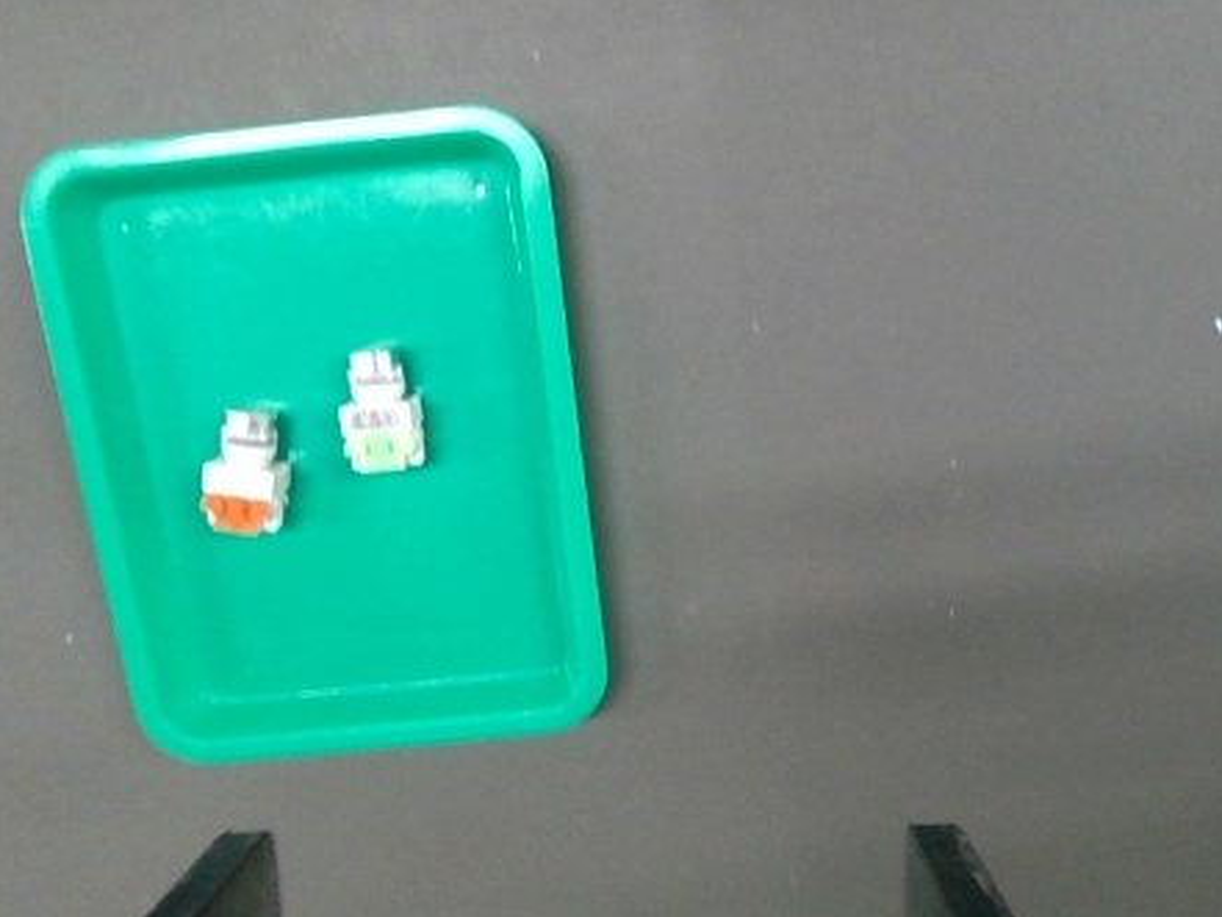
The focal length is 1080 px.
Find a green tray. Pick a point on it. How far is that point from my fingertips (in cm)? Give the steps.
Where the fingertips would meet: pixel (597, 899), depth ≈ 16.4 cm
Green tray: pixel (419, 608), depth ≈ 60.7 cm
Ahead = object depth - fingertip depth = 60.7 - 16.4 = 44.3 cm
Right of the fingertips ≈ -12.8 cm
Down from the fingertips ≈ 0.2 cm
Straight-line distance = √(ahead² + right² + down²) = √(44.3² + (-12.8)² + 0.2²) = 46.1 cm
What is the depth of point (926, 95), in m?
0.54
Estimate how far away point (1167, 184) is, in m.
0.55
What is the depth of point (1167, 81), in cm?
54.1
